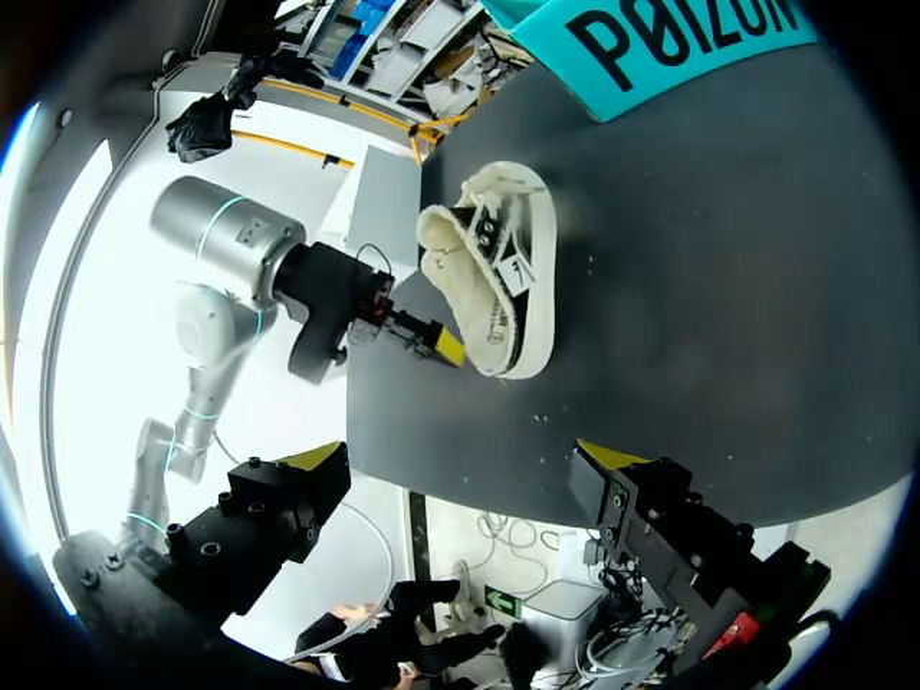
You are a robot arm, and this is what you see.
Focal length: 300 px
Q1. What would you say the width of the shoe at [490, 245] is, in cm?
A1. About 13.6 cm.

Q2. Tell me the distance from the viewpoint to the shoe at [490, 245]. [cm]
A2. Its depth is about 26.4 cm.

